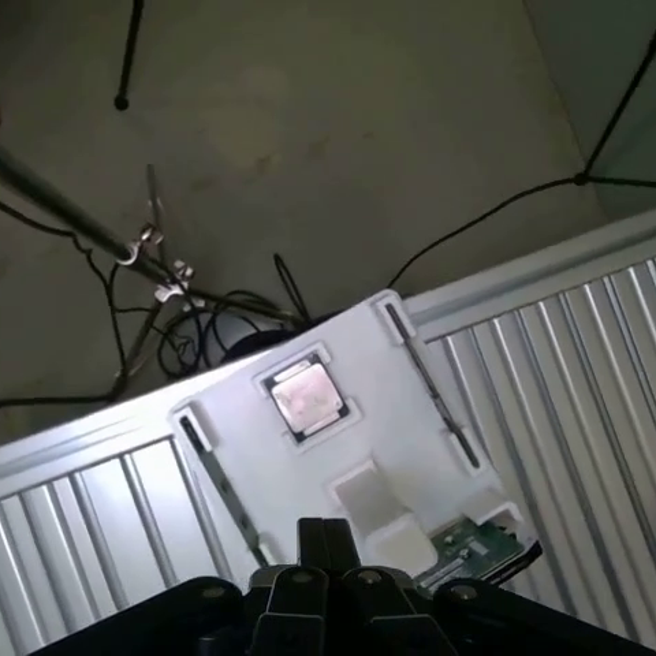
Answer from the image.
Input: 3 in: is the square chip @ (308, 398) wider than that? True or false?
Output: False.
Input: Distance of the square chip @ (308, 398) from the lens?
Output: 15.3 in.
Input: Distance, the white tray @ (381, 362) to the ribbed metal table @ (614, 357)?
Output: 7.5 in.
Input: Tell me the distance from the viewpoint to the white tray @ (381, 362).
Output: 15.9 in.
